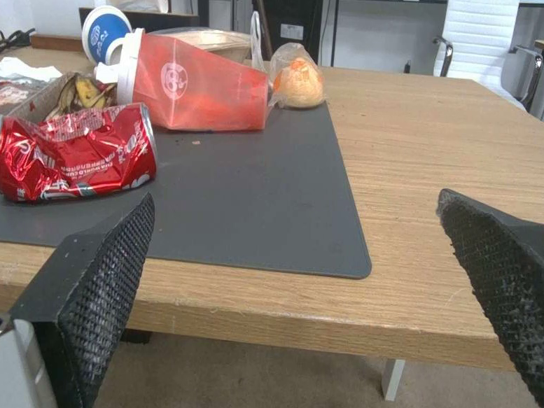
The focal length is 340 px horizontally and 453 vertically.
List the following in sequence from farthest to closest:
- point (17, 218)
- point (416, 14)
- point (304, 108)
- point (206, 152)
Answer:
point (416, 14)
point (304, 108)
point (206, 152)
point (17, 218)

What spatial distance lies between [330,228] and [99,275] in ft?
0.735

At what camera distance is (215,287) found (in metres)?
0.226

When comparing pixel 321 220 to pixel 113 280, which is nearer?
pixel 113 280

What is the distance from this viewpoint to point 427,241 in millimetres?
285

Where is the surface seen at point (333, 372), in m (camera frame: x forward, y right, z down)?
(1.143, 0.204, 0.423)

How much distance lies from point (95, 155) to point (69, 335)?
10.54 inches

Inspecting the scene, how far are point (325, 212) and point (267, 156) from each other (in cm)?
10.4

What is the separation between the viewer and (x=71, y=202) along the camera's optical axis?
283 millimetres

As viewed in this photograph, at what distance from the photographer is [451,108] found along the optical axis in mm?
593

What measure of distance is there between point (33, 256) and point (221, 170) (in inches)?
6.81

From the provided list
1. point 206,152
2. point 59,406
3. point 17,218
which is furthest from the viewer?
point 206,152

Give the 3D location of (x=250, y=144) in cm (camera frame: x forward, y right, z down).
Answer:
(40.6, -2.6, -5.3)

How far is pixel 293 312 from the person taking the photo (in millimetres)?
216

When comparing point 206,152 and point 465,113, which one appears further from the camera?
point 465,113

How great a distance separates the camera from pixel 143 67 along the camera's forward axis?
383 mm

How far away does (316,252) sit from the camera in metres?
0.261

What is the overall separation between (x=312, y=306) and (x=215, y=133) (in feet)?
0.828

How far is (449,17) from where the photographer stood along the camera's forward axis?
2181 mm

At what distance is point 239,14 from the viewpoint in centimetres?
177.2

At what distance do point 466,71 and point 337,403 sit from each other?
1994mm

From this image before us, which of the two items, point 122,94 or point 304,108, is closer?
point 122,94

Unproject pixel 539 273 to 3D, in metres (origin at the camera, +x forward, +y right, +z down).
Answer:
(0.080, 0.062, 0.012)
